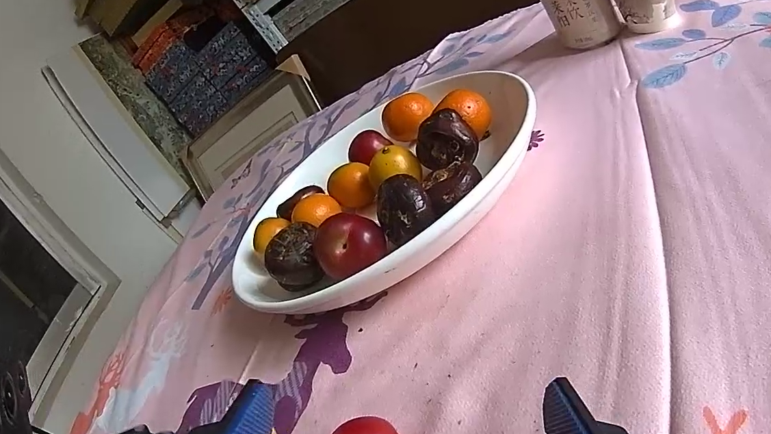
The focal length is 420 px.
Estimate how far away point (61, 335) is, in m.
1.041
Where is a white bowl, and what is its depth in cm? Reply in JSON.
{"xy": [516, 150], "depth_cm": 20.6}
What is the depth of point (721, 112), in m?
0.175
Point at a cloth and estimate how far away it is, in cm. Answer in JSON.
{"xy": [713, 251], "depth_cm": 13.7}
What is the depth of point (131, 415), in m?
0.328
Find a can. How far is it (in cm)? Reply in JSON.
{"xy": [575, 1], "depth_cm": 29.4}
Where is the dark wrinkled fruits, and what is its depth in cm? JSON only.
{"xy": [405, 209], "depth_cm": 21.8}
